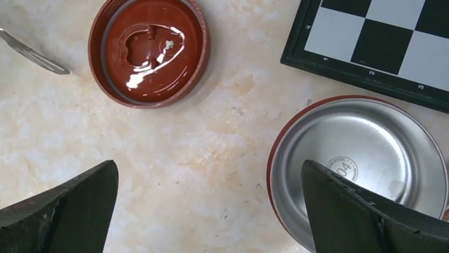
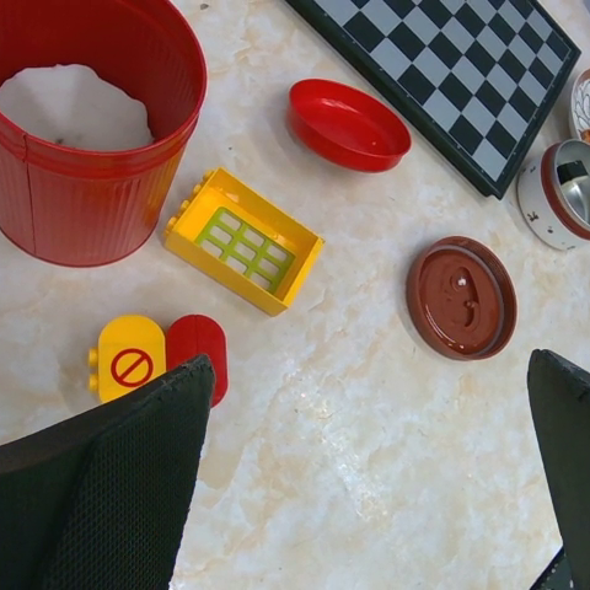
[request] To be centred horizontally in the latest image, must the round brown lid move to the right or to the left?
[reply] Left
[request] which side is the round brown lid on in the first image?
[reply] Left
